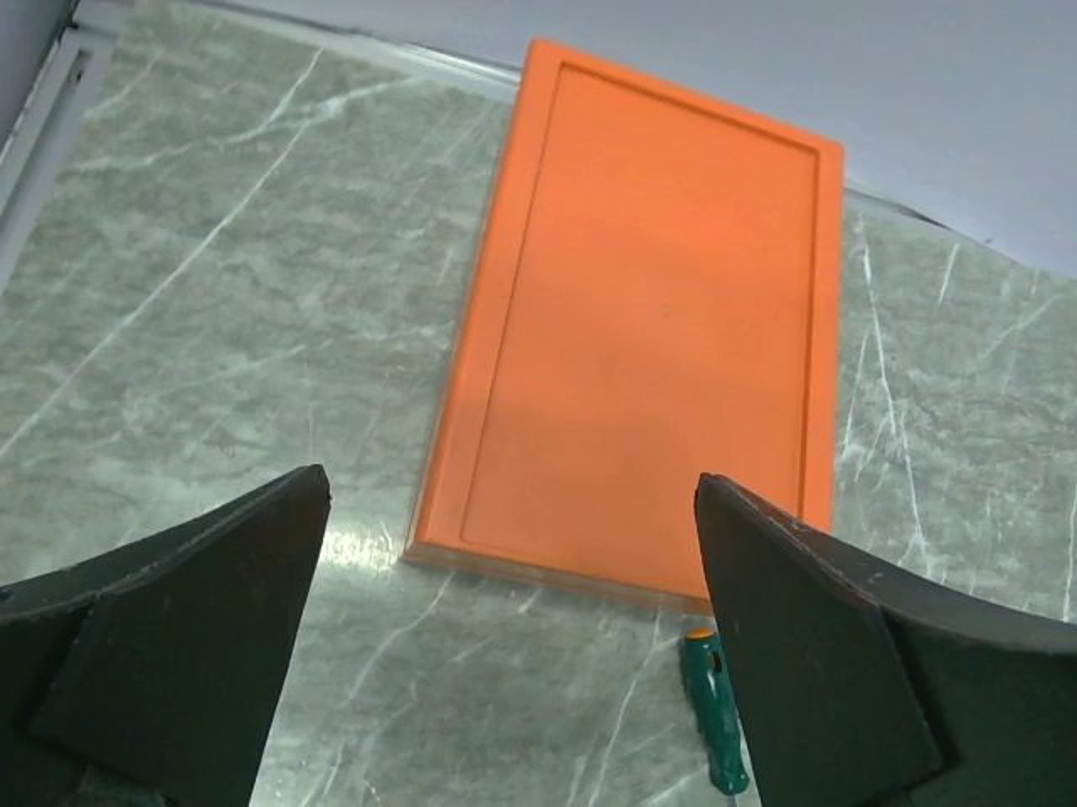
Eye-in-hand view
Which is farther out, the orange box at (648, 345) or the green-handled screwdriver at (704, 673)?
the green-handled screwdriver
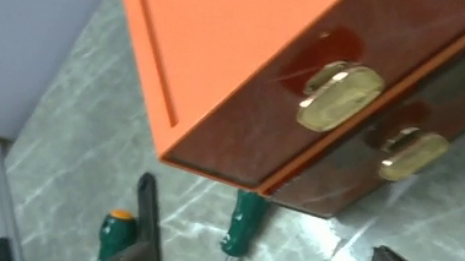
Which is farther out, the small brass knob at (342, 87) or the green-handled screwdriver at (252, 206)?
the green-handled screwdriver
